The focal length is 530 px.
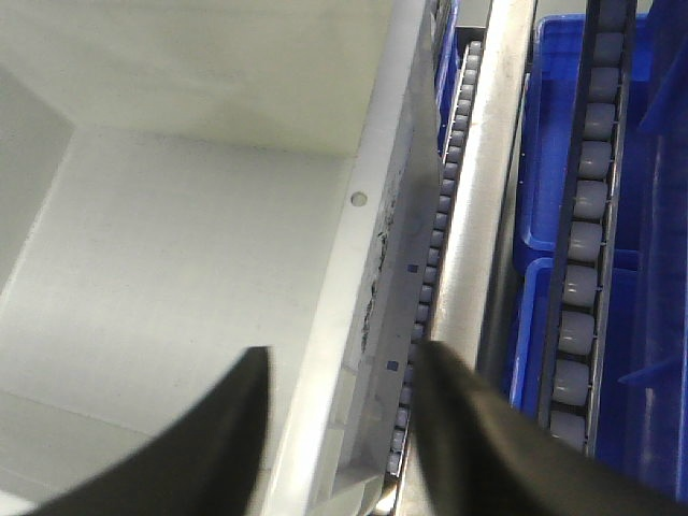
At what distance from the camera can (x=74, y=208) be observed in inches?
19.66

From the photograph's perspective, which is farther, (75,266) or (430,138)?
(75,266)

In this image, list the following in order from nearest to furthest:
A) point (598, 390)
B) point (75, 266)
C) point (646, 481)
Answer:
point (646, 481), point (598, 390), point (75, 266)

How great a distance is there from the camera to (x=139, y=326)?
441 mm

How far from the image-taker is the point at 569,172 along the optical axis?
44.6 cm

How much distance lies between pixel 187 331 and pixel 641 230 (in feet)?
1.143

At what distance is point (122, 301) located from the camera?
17.85 inches

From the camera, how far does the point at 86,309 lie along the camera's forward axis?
1.501 feet

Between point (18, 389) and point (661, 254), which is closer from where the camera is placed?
point (661, 254)

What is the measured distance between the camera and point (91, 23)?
1.206ft

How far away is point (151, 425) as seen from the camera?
0.408 metres

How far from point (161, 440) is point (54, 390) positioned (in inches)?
16.63

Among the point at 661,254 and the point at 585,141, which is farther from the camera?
the point at 585,141

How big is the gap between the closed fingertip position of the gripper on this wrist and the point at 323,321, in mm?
72

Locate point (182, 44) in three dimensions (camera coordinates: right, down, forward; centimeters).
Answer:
(-10.9, -13.3, 36.2)

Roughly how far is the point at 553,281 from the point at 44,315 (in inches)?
16.63

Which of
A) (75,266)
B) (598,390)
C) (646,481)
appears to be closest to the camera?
(646,481)

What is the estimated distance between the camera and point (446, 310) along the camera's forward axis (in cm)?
38.0

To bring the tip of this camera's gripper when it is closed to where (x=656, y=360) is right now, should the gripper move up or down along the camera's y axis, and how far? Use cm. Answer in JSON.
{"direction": "down", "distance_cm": 3.7}

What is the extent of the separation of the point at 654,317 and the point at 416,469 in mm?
172

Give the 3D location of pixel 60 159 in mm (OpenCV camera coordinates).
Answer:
(-272, -79, 518)

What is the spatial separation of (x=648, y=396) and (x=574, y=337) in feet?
0.278

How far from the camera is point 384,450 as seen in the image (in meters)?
0.355

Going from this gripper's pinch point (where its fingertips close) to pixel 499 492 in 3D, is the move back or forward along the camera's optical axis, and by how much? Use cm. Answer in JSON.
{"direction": "back", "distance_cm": 4.7}

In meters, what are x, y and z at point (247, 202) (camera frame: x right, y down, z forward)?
(-0.084, -0.034, 0.465)

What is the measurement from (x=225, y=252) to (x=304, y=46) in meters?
0.192

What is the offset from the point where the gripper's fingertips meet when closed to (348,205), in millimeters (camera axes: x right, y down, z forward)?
(2, -44, 89)
